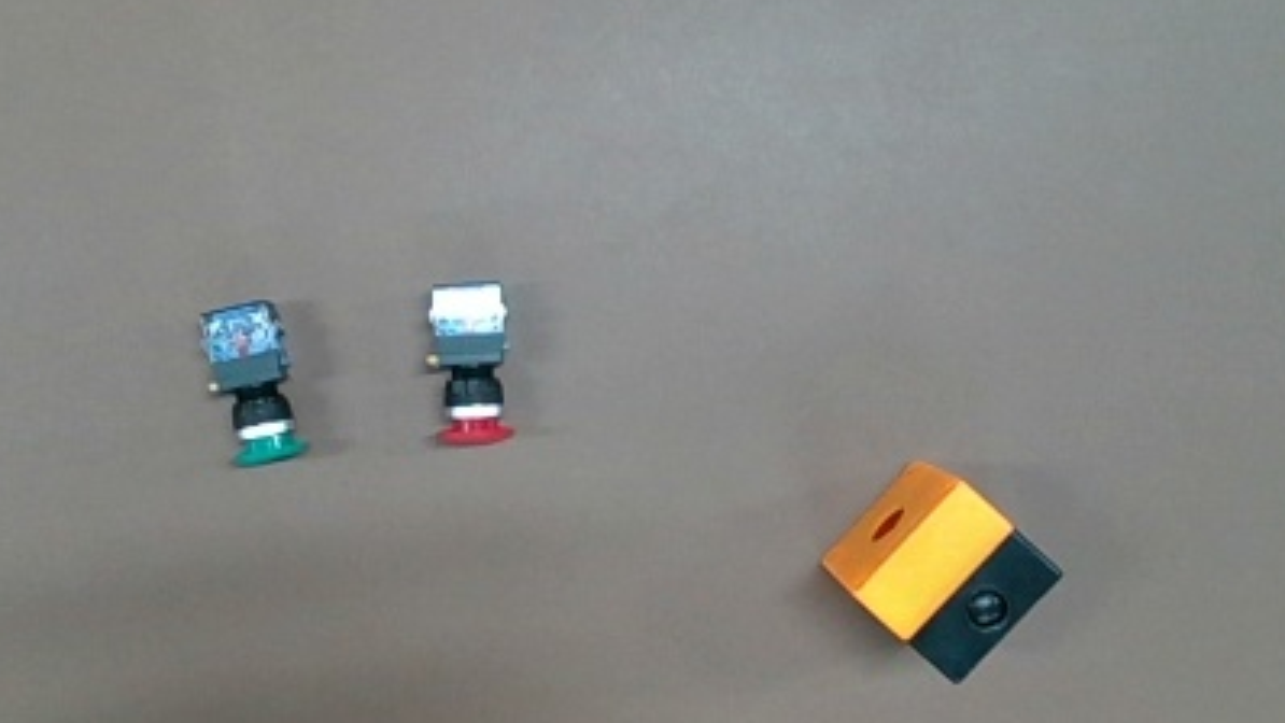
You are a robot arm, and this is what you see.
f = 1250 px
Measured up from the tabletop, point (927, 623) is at 7.7 cm.
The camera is 63.4 cm above the tabletop.
